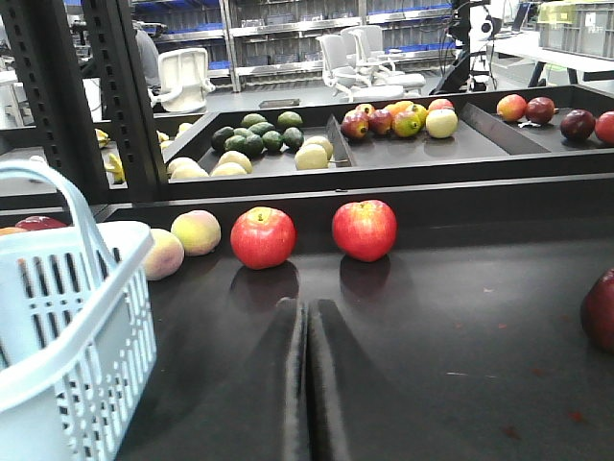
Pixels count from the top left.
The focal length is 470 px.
> Would shoving the basket @ column 78, row 343 rightward bring it closer to the middle of the picture?
yes
> Left or right: which direction should I push the basket @ column 78, row 343 to close its gap with the photo's centre line?
right
